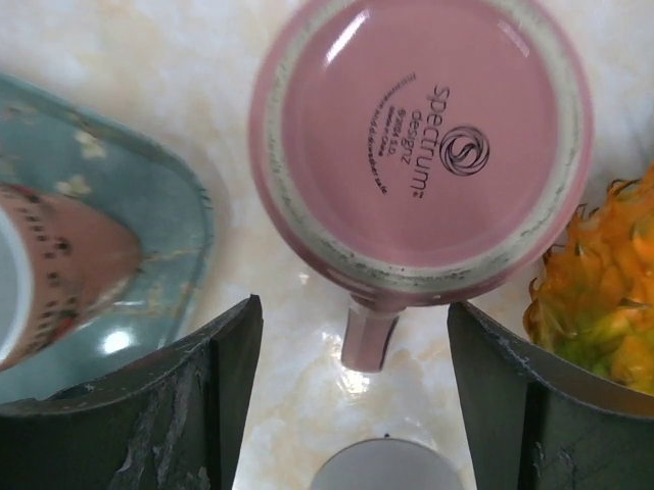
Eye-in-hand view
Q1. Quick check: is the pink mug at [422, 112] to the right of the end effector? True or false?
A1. true

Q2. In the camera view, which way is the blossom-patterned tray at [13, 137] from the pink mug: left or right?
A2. left

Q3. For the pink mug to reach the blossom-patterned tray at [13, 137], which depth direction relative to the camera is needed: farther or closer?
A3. farther

